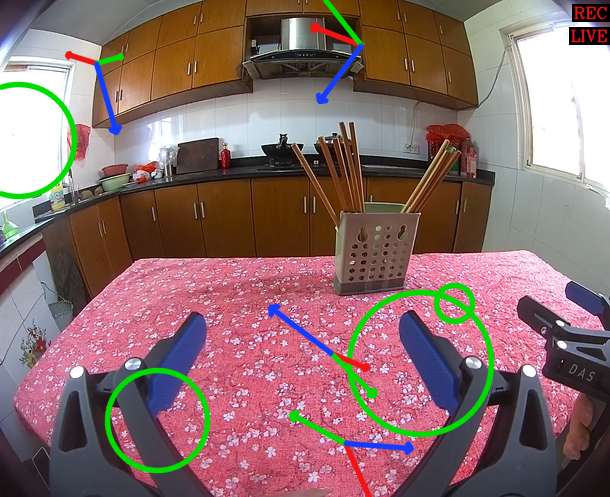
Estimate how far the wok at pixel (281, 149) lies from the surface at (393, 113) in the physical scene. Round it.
4 feet

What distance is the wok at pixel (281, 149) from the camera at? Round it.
5 feet

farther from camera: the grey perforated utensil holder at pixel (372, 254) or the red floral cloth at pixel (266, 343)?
the grey perforated utensil holder

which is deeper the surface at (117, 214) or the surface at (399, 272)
the surface at (117, 214)

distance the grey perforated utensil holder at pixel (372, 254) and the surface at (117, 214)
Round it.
6 feet

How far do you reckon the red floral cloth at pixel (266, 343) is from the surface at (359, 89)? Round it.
7 feet

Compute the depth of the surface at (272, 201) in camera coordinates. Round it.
5 feet

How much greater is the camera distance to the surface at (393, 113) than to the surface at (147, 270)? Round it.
4 feet

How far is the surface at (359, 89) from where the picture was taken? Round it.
5 feet

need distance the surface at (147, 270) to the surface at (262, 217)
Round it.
4 feet

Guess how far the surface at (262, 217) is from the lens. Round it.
5 feet

